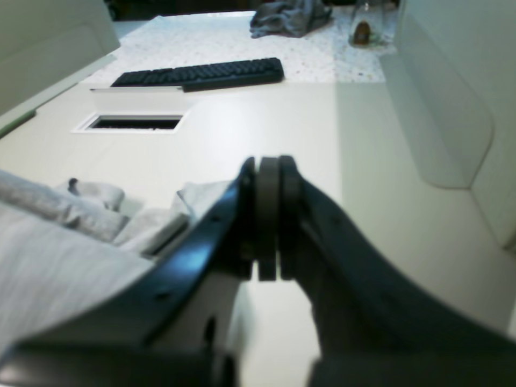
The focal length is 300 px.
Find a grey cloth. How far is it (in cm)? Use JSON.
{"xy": [291, 18], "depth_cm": 90.9}
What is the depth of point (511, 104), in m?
0.326
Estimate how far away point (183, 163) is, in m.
0.498
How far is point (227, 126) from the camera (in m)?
0.572
